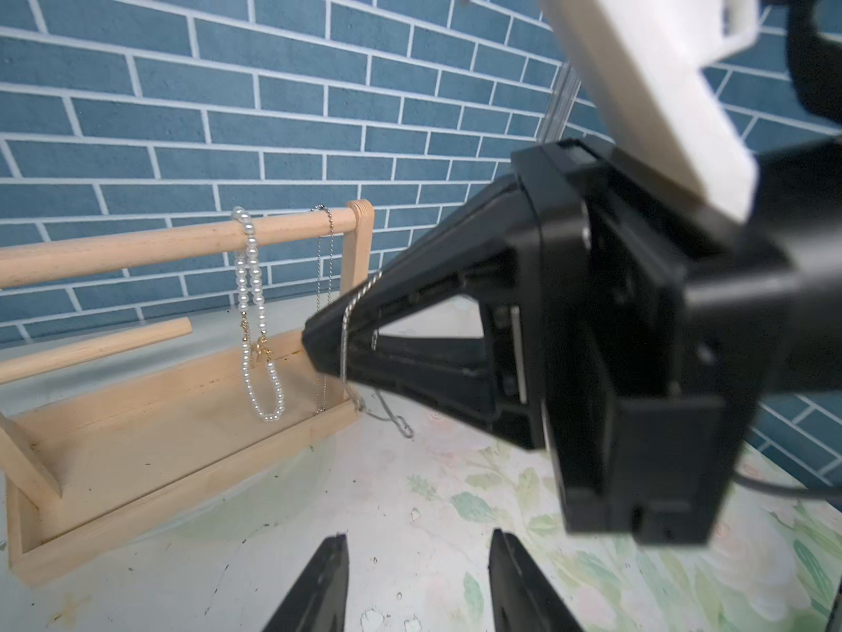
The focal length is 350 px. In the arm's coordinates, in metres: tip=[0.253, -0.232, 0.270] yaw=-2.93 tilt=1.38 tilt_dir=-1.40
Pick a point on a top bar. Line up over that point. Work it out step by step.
Top bar: at (143, 255)
Where the gripper would land: below the image
Gap right in the image ≈ -0.145 m
Gap up in the image ≈ 0.127 m
Image right, in the arm's axes = (cos(yaw), sin(yaw)) = (cos(-2.93), sin(-2.93)) = (-0.978, -0.210)
Image up, in the arm's axes = (-sin(yaw), cos(yaw)) = (0.210, -0.978)
Move = gap right × image right + gap up × image up = -0.145 × (-0.978, -0.210) + 0.127 × (0.210, -0.978) = (0.168, -0.094) m
Target = tip + move = (0.253, -0.232) + (0.168, -0.094) = (0.421, -0.326) m
Length of the move = √(0.168² + (-0.094)²) = 0.193 m
Lined up to begin with (within 0.02 m)? 0.193 ≥ 0.02, so no
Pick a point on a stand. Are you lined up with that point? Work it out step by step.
Stand: at (143, 437)
Where the gripper would land: below the image
Gap right in the image ≈ -0.240 m
Gap up in the image ≈ 0.190 m
Image right, in the arm's axes = (cos(yaw), sin(yaw)) = (cos(-2.93), sin(-2.93)) = (-0.978, -0.210)
Image up, in the arm's axes = (-sin(yaw), cos(yaw)) = (0.210, -0.978)
Move = gap right × image right + gap up × image up = -0.240 × (-0.978, -0.210) + 0.190 × (0.210, -0.978) = (0.275, -0.135) m
Target = tip + move = (0.253, -0.232) + (0.275, -0.135) = (0.528, -0.367) m
Length of the move = √(0.275² + (-0.135)²) = 0.306 m
Lined up (within 0.02 m)? 0.306 ≥ 0.02, so no
